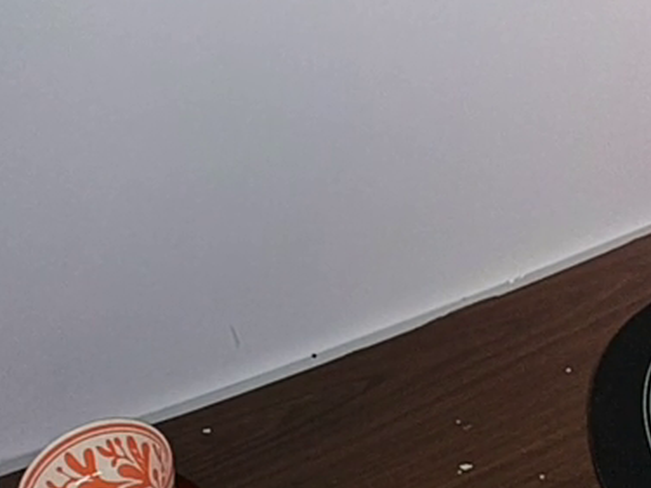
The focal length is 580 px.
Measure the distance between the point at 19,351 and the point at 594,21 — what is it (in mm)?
645

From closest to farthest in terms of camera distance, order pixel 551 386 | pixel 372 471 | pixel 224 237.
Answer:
pixel 372 471
pixel 551 386
pixel 224 237

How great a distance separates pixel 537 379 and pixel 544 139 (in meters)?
0.260

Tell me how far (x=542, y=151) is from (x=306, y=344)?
1.029 feet

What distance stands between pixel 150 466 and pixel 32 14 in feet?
1.093

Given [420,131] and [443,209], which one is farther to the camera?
[443,209]

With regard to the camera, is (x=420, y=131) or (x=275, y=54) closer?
(x=275, y=54)

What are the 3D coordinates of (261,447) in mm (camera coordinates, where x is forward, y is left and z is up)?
(438, 52, -158)

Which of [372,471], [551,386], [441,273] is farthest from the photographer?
[441,273]

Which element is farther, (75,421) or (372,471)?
(75,421)

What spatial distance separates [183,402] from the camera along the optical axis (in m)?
0.507

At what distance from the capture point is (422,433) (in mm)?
424

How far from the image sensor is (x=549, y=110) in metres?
0.566

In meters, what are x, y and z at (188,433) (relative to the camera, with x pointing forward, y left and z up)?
(0.466, 0.117, -0.157)

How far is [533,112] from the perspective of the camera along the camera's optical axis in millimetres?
559

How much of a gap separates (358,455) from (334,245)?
19.4 centimetres

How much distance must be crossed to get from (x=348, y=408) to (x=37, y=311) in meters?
0.271

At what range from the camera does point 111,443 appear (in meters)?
0.388

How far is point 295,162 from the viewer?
0.488 meters

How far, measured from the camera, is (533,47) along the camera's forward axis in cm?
53.4

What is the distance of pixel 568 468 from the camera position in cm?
36.3

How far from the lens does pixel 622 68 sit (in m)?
0.584

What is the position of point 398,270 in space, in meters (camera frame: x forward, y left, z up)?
(0.563, -0.071, -0.025)
